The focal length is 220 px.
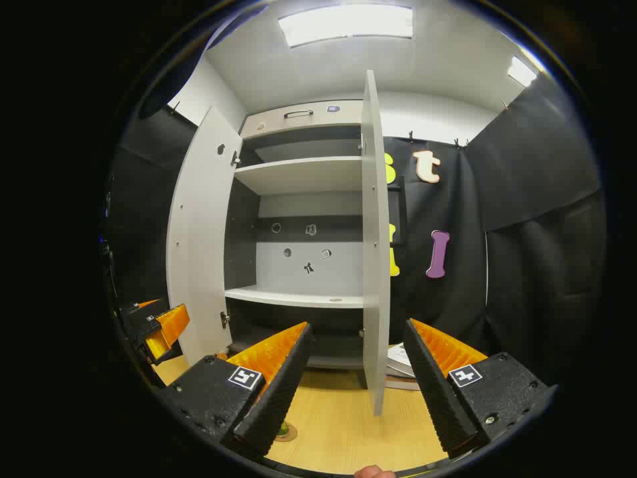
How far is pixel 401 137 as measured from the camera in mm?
1221

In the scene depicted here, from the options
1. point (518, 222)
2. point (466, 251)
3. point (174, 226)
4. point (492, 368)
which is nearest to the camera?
point (492, 368)

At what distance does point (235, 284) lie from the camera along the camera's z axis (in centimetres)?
76.1

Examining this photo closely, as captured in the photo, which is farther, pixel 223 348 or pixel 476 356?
pixel 223 348

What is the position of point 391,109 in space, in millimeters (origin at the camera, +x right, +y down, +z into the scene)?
(538, -1227, 1345)

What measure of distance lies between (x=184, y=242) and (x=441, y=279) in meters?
1.227

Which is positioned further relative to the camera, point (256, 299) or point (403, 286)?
point (403, 286)

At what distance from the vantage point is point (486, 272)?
3.248ft

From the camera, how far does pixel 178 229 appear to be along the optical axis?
489 mm

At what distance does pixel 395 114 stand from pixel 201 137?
1.475m

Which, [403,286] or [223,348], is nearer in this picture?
[223,348]

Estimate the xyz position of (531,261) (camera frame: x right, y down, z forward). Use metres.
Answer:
(1.077, 0.125, 0.647)

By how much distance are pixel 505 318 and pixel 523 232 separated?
23.04 inches

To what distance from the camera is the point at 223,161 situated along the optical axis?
2.144 feet

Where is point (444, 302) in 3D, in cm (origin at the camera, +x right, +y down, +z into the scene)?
(71.5, 42.0, 100.1)

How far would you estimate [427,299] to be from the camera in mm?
1003

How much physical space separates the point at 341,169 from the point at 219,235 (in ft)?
1.599

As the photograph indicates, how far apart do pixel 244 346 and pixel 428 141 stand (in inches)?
67.59

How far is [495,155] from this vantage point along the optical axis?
0.892 m

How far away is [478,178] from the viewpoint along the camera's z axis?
1.089 meters

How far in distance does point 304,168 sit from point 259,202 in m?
0.368

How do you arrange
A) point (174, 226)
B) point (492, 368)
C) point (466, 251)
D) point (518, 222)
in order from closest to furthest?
point (492, 368), point (174, 226), point (518, 222), point (466, 251)

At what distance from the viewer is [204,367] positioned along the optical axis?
0.237 feet
